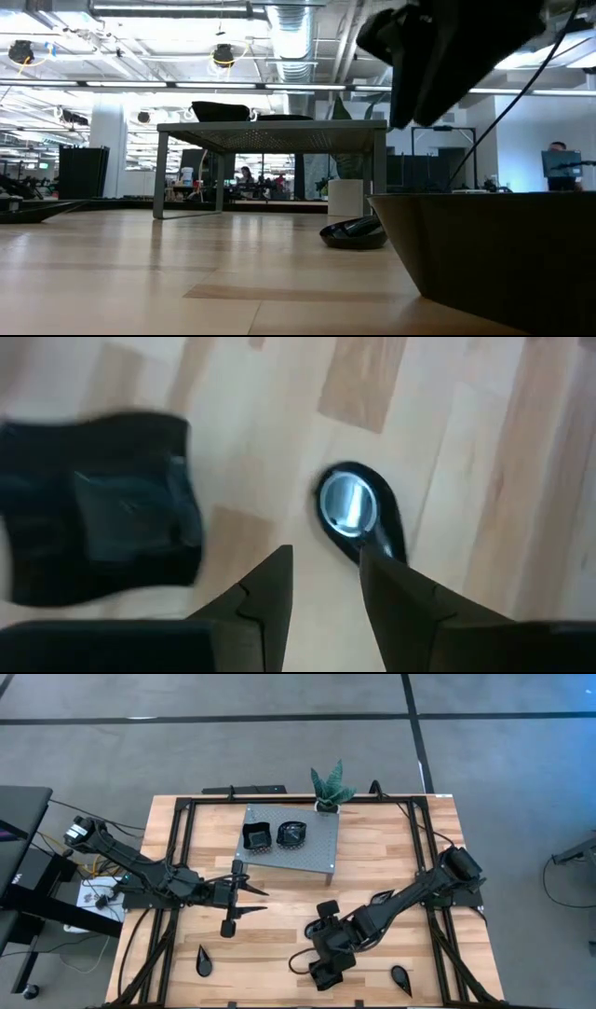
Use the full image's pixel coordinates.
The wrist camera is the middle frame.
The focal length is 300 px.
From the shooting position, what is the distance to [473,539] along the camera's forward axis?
211mm

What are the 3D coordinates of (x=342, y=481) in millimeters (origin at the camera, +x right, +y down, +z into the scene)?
(27, -15, 191)

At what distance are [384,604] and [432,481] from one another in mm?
147

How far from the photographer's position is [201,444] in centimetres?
18.2

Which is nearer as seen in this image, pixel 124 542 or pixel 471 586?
pixel 124 542

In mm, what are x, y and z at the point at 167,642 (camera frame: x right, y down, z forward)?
(-16, 16, 36)

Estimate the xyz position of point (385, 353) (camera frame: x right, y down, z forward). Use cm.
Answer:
(5.7, -10.2, 20.3)

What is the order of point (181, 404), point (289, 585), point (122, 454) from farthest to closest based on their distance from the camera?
1. point (181, 404)
2. point (122, 454)
3. point (289, 585)

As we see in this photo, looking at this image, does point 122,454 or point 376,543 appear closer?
point 122,454

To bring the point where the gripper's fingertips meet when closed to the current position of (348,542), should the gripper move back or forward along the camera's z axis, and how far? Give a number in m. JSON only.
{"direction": "forward", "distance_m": 0.080}

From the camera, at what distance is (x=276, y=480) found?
189mm

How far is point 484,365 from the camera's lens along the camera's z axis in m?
0.215

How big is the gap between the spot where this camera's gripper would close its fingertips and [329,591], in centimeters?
9.2

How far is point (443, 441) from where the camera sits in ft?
0.683

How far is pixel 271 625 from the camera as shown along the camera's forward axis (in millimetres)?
68

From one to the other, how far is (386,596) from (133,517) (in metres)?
0.151

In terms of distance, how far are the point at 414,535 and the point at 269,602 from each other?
6.34 inches

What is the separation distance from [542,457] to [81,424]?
0.294 m

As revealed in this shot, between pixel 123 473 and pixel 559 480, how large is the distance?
0.972ft

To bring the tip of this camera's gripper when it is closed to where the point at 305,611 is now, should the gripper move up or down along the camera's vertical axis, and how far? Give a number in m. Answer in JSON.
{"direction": "down", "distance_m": 0.048}

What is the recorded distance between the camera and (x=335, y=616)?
193mm

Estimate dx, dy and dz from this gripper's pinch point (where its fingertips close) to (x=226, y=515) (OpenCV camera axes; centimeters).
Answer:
(-5.6, -1.2, 7.5)

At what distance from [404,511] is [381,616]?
0.422ft

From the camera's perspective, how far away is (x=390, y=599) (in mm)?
79

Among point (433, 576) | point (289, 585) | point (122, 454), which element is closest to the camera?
point (289, 585)

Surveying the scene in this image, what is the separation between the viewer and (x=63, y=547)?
159 millimetres
